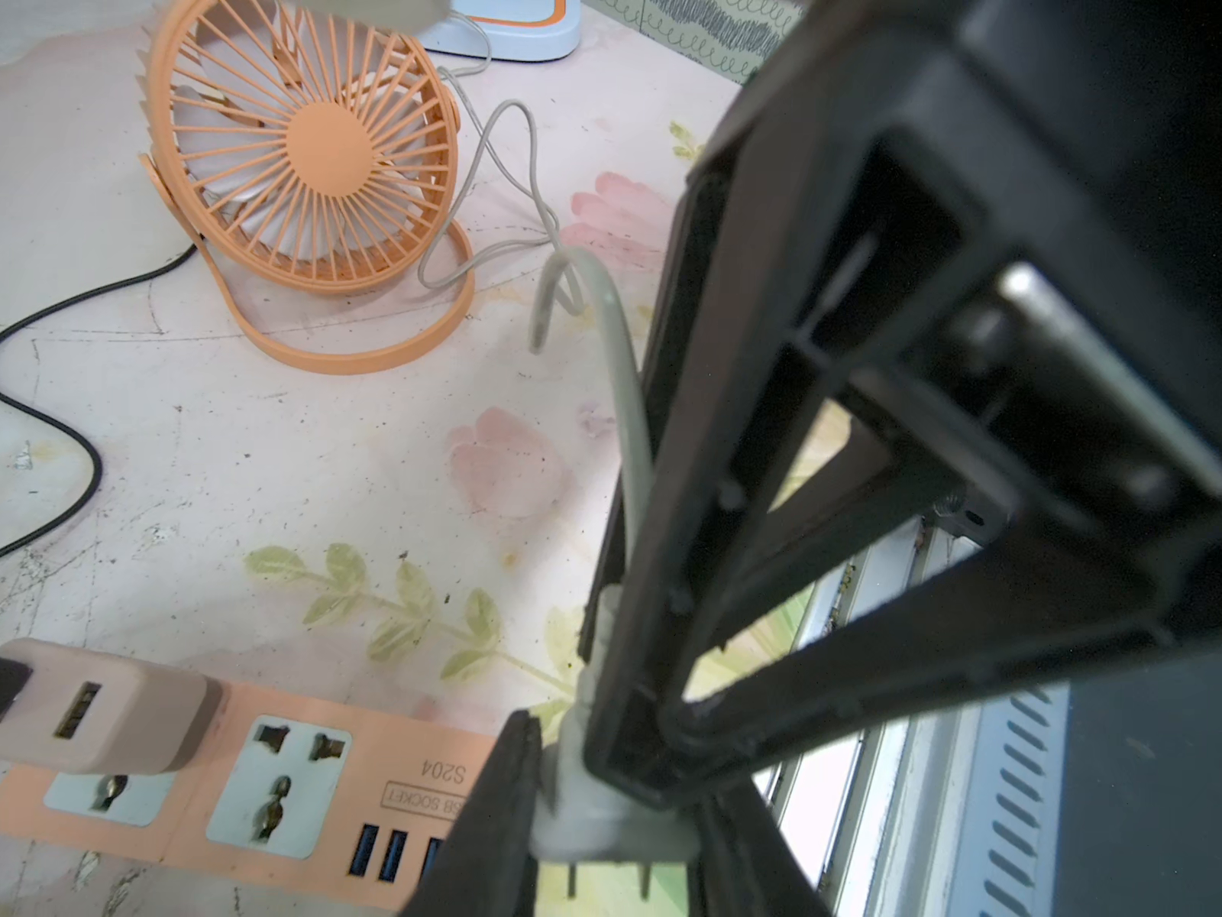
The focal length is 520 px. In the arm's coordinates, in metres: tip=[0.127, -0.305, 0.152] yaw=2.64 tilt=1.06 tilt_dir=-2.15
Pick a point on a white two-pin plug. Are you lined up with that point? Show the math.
White two-pin plug: at (594, 818)
Spot straight below the gripper: (610, 737)
Error right in the picture ≈ -0.005 m
Error up in the picture ≈ -0.012 m
Picture right, in the arm's axes = (cos(yaw), sin(yaw)) = (cos(2.64), sin(2.64)) = (-0.877, 0.481)
Picture up, in the arm's axes = (-sin(yaw), cos(yaw)) = (-0.481, -0.877)
Move = error right * picture right + error up * picture up = -0.005 * (-0.877, 0.481) + (-0.012) * (-0.481, -0.877) = (0.010, 0.008) m
Target = tip + move = (0.127, -0.305) + (0.010, 0.008) = (0.137, -0.297) m
Distance to move = sqrt(0.010^2 + 0.008^2) = 0.013 m
Lined up (within 0.02 m)? 0.013 < 0.02, so yes
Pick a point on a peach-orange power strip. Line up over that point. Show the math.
Peach-orange power strip: at (371, 746)
Spot straight below the gripper: (610, 737)
Error right in the picture ≈ -0.071 m
Error up in the picture ≈ 0.007 m
Picture right, in the arm's axes = (cos(yaw), sin(yaw)) = (cos(2.64), sin(2.64)) = (-0.877, 0.481)
Picture up, in the arm's axes = (-sin(yaw), cos(yaw)) = (-0.481, -0.877)
Move = error right * picture right + error up * picture up = -0.071 * (-0.877, 0.481) + 0.007 * (-0.481, -0.877) = (0.059, -0.040) m
Target = tip + move = (0.127, -0.305) + (0.059, -0.040) = (0.186, -0.345) m
Distance to move = sqrt(0.059^2 + (-0.040)^2) = 0.071 m
Lined up before the move (within 0.02 m)? 0.071 >= 0.02, so no
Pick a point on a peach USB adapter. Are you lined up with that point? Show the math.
Peach USB adapter: at (86, 707)
Spot straight below the gripper: (610, 737)
Error right in the picture ≈ -0.134 m
Error up in the picture ≈ 0.011 m
Picture right, in the arm's axes = (cos(yaw), sin(yaw)) = (cos(2.64), sin(2.64)) = (-0.877, 0.481)
Picture up, in the arm's axes = (-sin(yaw), cos(yaw)) = (-0.481, -0.877)
Move = error right * picture right + error up * picture up = -0.134 * (-0.877, 0.481) + 0.011 * (-0.481, -0.877) = (0.112, -0.074) m
Target = tip + move = (0.127, -0.305) + (0.112, -0.074) = (0.239, -0.379) m
Distance to move = sqrt(0.112^2 + (-0.074)^2) = 0.134 m
Lined up (within 0.02 m)? 0.134 >= 0.02, so no
